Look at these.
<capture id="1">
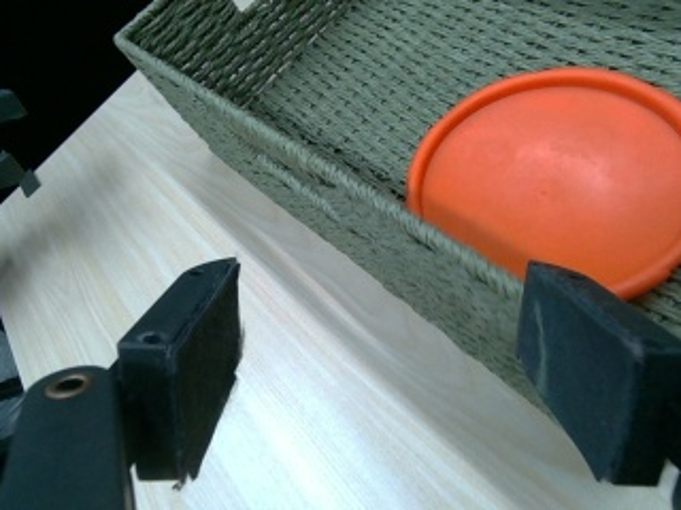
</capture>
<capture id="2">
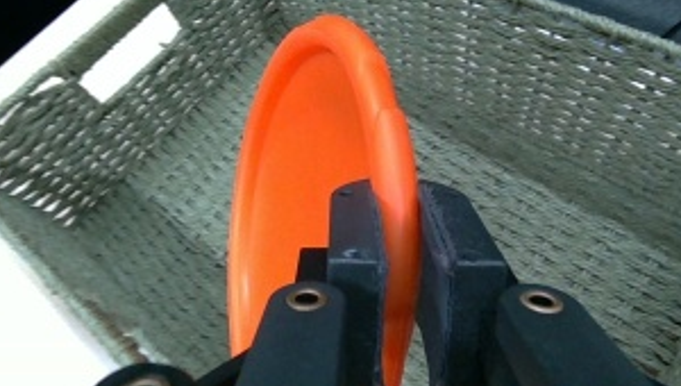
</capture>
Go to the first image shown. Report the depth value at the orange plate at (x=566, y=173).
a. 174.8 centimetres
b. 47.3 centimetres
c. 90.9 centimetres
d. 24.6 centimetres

d.

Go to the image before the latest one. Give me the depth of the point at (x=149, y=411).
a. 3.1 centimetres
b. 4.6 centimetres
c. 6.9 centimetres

c.

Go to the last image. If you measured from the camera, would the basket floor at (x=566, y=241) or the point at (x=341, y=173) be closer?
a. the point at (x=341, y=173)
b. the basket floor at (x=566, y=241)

a.

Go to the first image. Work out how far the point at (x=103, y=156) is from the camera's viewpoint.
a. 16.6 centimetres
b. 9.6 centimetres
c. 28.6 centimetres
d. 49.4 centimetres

d.

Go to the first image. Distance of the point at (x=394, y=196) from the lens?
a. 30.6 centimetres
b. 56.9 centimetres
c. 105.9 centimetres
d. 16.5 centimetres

a.

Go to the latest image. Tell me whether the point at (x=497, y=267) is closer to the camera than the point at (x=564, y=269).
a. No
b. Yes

b.

